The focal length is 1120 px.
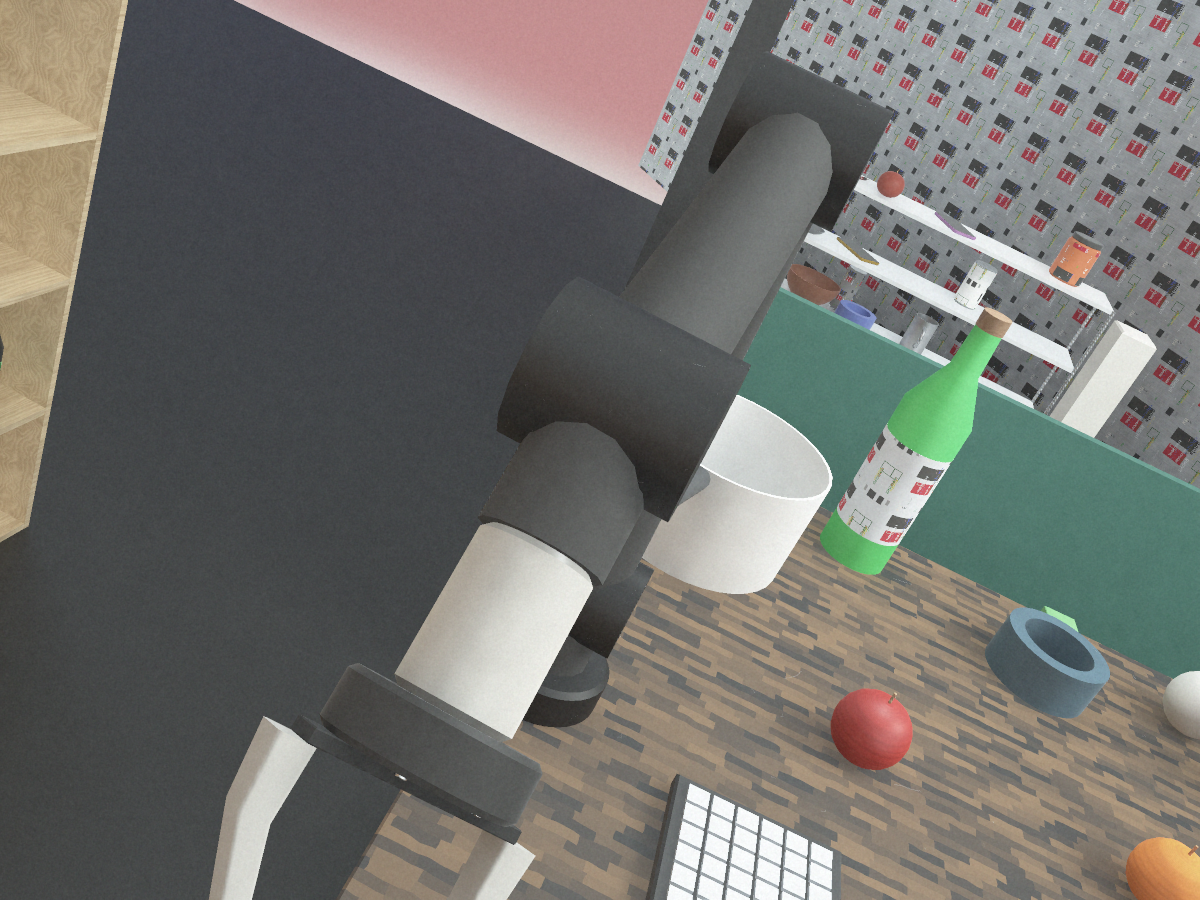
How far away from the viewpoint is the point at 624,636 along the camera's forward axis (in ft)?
3.059

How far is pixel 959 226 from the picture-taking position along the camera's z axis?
2980mm

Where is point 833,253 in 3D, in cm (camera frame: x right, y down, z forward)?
(62.9, -53.0, 300.9)

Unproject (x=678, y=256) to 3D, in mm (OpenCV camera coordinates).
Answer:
(34, -83, 480)

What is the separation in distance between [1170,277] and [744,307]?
3.623 m

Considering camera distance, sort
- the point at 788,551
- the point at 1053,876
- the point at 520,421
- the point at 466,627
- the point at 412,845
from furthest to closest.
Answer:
the point at 788,551 > the point at 1053,876 > the point at 412,845 > the point at 520,421 > the point at 466,627

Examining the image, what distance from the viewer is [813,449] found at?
3.693ft

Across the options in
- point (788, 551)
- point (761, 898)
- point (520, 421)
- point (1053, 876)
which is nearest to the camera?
point (520, 421)

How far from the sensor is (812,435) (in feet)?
5.375

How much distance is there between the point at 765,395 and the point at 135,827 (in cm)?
109.8

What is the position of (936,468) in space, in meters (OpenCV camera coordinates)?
(0.342, 0.019, 1.134)

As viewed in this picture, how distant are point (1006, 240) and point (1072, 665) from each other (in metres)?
3.294

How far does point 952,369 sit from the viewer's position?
43.74 inches

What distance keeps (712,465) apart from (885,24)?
407.4cm

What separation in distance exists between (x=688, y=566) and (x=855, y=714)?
21.6 centimetres

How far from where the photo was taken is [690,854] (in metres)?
0.731

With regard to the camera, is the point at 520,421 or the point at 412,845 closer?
the point at 520,421

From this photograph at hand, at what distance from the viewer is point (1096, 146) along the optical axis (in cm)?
385.0

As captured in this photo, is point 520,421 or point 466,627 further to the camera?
point 520,421

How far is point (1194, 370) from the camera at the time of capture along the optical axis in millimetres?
3519

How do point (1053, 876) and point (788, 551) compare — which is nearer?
point (1053, 876)

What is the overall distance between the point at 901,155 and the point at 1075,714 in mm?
3833

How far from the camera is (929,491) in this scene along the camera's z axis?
1154mm
